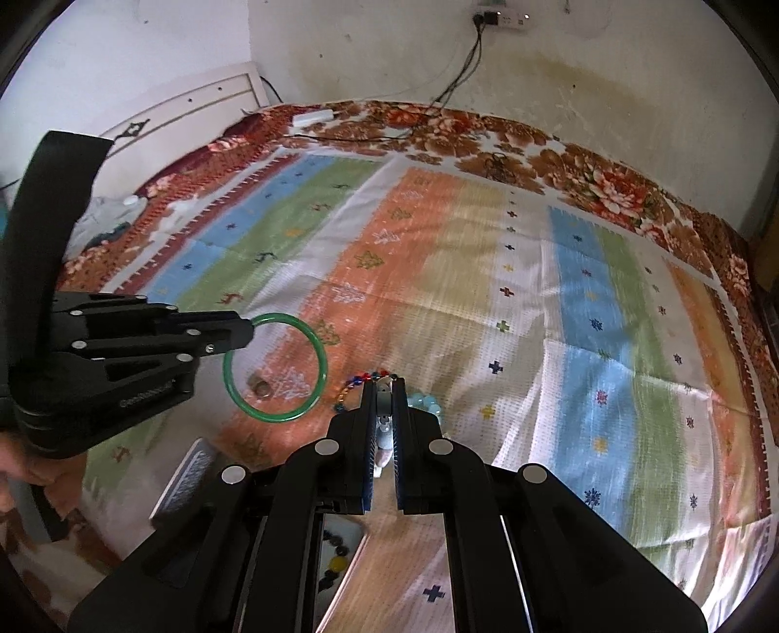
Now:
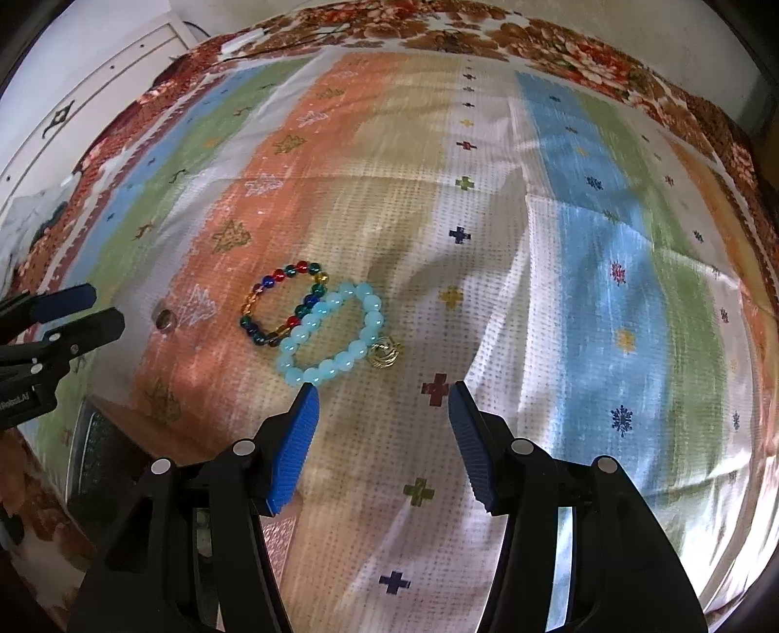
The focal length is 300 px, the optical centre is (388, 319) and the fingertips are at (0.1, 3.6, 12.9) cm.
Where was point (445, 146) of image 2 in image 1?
[491, 291]
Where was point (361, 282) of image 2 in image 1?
[427, 393]
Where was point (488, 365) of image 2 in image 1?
[506, 457]
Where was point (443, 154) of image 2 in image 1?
[489, 298]
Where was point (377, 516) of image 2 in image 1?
[427, 547]
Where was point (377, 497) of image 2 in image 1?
[429, 535]
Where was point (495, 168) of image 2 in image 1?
[525, 315]
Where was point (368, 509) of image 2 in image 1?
[422, 542]
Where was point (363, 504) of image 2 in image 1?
[419, 539]
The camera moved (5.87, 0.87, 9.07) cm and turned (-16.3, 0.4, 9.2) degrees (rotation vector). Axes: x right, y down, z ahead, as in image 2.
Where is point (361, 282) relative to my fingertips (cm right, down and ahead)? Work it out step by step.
Match in image 1: (427, 393)
Lens distortion: small
Corrected for the turn = (427, 393) rotated by (16.3, -0.4, -9.2) degrees = (428, 300)
Shift in x = 428 − 361 = 67 px
Pixels from centre = 428 − 388 = 40 px
Depth = (focal length × move right − pixels from centre × move ahead) / shift = (300 × 5.87 − 40 × 9.07) / 67 = (1761 − 362.8) / 67 = 1398.2 / 67 = 20.9 cm
Right of the camera = (x − centre x) × depth / focal length = (361 − 388) × 20.9 / 300 = -1.9 cm
Down from the camera = (y − centre y) × depth / focal length = (282 − 319) × 20.9 / 300 = -2.6 cm
Offset = (right, down, depth) − fingertips = (-1.9, -2.6, 20.9) − (0.1, 3.6, 12.9) = (-2.0, -6.2, 8.0) cm
Would the fingertips close on that exact spot? no
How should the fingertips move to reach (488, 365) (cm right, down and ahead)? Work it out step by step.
Match in image 1: (506, 457)
Lens distortion: too large to triangulate
Depth by eye ≈ 16.9 cm
Right of the camera ≈ 5.9 cm
Down from the camera ≈ 2.7 cm
Offset = (right, down, depth) − fingertips = (5.9, 2.7, 16.9) − (0.1, 3.6, 12.9) = (5.8, -0.9, 4.0) cm
Would the fingertips close on that exact spot? no
